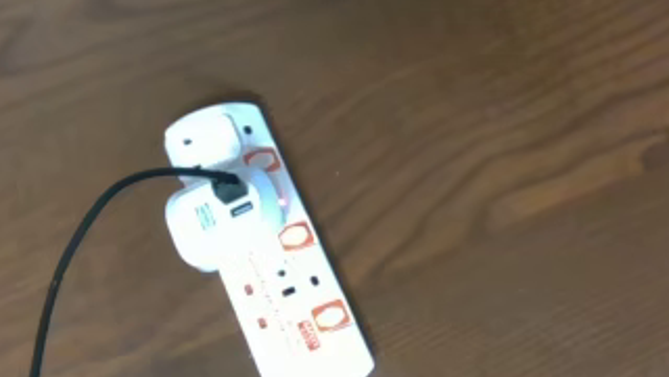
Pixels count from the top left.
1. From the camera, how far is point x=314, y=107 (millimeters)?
roughly 480 mm
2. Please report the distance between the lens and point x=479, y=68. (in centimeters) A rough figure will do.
roughly 48 cm
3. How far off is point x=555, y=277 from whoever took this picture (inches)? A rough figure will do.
roughly 17 in
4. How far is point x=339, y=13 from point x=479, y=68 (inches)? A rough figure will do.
roughly 4 in
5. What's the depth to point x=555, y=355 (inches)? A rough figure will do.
roughly 17 in
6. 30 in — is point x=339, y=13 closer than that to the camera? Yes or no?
yes
